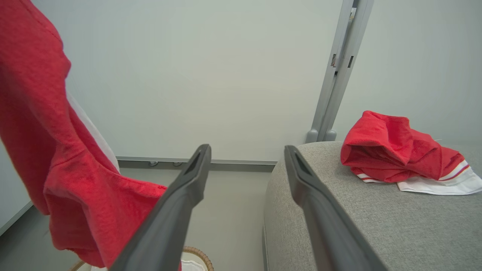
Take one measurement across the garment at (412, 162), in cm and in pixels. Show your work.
Real span ≈ 9.2 cm
Edges: (406, 190), (420, 132)
Span in pixels = √((420 − 406)² + (190 − 132)²) = 60 px
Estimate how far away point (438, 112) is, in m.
0.637
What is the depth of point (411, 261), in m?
0.191
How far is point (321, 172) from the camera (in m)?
0.331
